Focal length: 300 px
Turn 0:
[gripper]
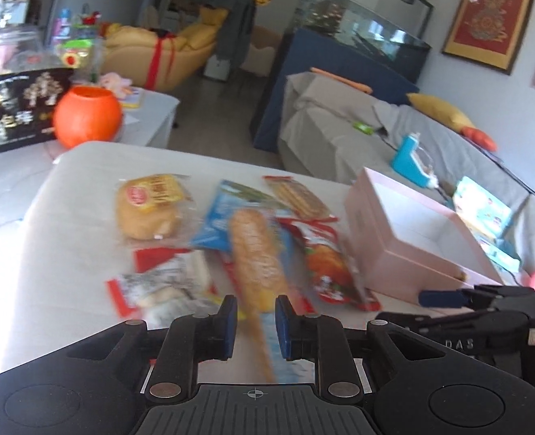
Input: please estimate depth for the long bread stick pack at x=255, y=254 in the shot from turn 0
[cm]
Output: 22.4
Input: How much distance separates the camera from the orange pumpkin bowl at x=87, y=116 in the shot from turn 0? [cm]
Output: 48.3
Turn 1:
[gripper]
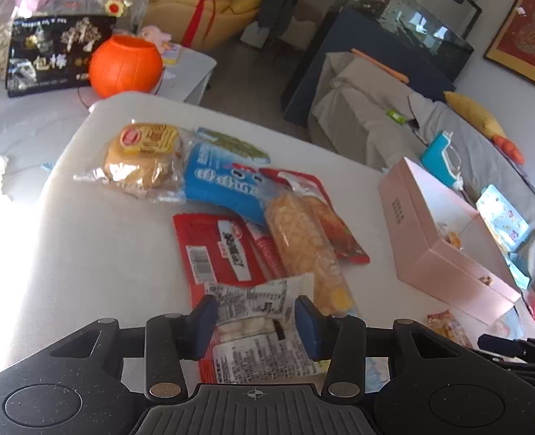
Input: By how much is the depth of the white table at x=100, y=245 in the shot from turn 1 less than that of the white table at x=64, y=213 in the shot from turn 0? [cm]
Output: 5.7
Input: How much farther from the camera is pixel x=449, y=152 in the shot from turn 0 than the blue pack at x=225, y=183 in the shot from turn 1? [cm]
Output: 105.1
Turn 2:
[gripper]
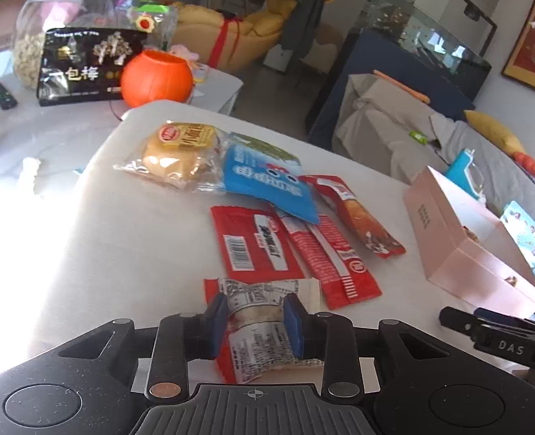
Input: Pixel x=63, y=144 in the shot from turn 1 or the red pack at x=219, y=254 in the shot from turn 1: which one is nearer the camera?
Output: red pack at x=219, y=254 in the shot from turn 1
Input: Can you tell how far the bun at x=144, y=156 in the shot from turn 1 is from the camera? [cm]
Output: 21.6
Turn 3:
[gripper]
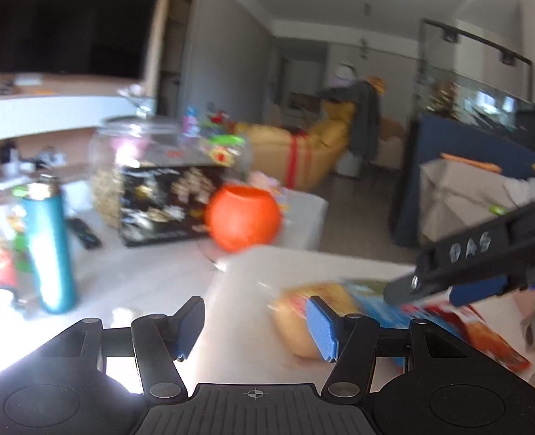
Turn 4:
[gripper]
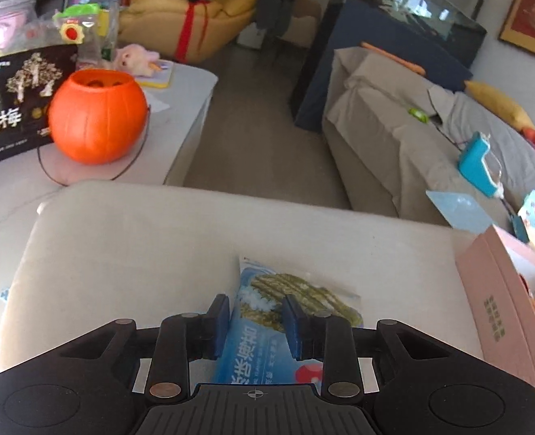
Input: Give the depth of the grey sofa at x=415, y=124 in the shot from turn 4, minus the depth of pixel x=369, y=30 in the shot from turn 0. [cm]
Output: -60.5
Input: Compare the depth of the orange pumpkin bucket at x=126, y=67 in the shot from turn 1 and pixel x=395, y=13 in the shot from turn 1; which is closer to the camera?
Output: orange pumpkin bucket at x=126, y=67 in the shot from turn 1
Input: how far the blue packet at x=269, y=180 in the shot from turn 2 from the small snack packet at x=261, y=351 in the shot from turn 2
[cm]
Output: 16.2
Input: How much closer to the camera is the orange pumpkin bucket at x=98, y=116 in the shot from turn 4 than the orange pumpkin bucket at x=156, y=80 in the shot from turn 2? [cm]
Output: 17.8
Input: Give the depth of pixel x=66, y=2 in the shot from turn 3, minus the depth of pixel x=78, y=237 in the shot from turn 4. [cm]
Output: 100.1
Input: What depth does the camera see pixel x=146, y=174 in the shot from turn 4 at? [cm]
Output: 42.8
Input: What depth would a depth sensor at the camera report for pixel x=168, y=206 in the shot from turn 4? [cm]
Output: 22.4
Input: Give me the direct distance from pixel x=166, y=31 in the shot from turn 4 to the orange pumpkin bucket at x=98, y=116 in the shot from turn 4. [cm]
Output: 125.7
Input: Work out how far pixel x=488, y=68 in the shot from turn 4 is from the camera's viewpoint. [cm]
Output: 138.3
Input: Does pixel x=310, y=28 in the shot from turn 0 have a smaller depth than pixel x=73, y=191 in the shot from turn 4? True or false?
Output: False.
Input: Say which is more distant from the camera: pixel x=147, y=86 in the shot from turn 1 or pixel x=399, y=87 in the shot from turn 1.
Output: pixel x=399, y=87 in the shot from turn 1
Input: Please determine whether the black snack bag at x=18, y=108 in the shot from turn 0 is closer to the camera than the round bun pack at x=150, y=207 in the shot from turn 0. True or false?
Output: False.
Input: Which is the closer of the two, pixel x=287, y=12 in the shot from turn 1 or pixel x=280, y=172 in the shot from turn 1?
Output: pixel x=280, y=172 in the shot from turn 1
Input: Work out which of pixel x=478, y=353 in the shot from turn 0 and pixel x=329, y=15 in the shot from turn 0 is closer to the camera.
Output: pixel x=478, y=353 in the shot from turn 0
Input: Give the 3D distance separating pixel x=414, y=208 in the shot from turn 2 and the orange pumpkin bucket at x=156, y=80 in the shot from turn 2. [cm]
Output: 50.1
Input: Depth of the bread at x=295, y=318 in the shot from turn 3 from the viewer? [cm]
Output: 21.8
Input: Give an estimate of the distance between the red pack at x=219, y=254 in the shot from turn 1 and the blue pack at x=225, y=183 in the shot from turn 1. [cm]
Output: 6.8
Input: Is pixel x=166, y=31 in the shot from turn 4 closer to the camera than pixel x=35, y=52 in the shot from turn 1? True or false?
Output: False.
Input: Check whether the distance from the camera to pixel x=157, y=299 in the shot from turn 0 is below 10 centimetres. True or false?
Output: False.
